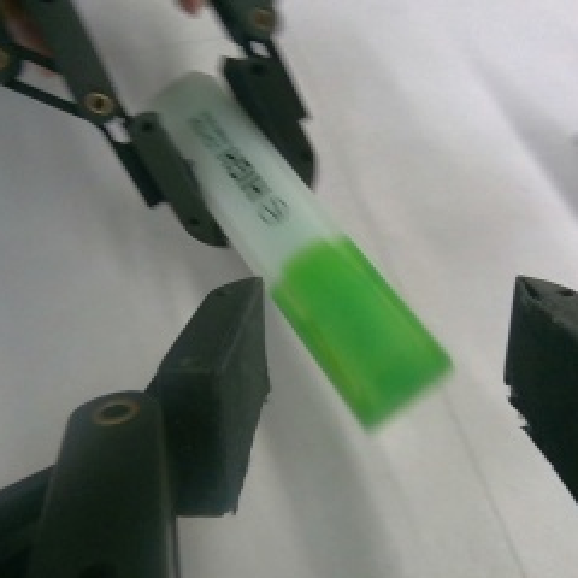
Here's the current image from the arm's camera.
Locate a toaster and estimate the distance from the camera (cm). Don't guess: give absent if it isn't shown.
absent
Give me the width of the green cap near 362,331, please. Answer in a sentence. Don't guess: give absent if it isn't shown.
I'd put it at 2.3 centimetres.
